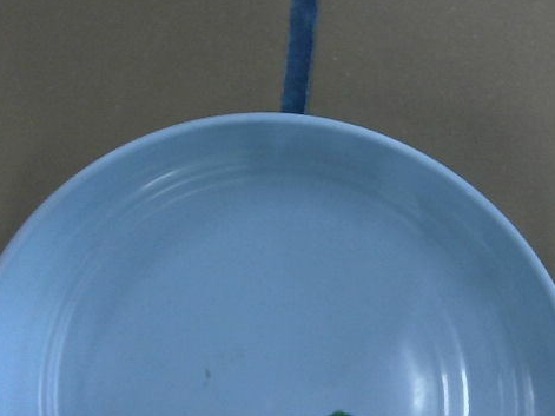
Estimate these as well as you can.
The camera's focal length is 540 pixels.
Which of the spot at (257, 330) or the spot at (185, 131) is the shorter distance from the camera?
the spot at (185, 131)
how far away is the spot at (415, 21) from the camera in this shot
7.3 inches
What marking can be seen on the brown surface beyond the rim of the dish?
A dark blue stripe
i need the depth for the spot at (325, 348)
7.6 inches
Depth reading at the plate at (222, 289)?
7.7 inches
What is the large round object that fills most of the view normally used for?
Holding or serving food
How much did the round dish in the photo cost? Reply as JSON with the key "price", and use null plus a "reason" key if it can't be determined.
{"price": null, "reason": "The photo doesn't show what the dish cost."}
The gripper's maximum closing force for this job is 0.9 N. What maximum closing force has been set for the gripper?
0.9 N
